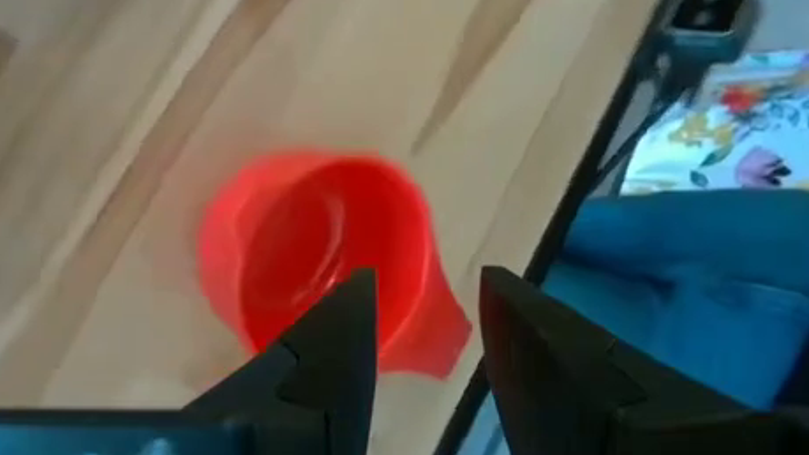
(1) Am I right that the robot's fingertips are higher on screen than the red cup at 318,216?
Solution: no
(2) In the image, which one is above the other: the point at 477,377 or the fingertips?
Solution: the fingertips
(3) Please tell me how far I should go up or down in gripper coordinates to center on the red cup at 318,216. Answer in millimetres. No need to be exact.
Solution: 26 down
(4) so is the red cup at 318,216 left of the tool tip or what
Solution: yes
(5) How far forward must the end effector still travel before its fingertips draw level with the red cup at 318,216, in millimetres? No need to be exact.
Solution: 104
